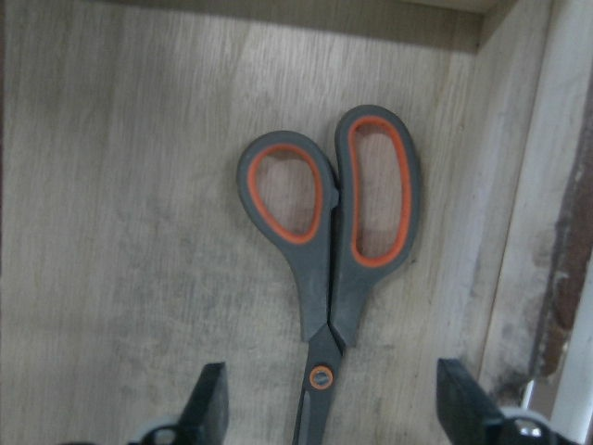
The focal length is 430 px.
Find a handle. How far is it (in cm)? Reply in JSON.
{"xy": [357, 273], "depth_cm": 18.6}
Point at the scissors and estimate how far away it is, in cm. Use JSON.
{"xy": [334, 273], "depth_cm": 18.8}
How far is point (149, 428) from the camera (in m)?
0.204
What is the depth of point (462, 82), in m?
0.186
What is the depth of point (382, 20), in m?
0.181
